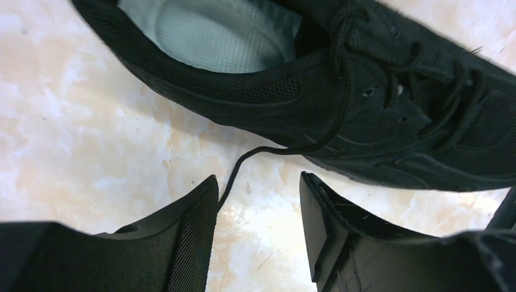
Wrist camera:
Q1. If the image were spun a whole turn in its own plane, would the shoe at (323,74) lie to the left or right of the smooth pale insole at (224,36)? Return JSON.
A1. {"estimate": "right"}

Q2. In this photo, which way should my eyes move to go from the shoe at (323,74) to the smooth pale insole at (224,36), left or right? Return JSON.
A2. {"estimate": "left"}

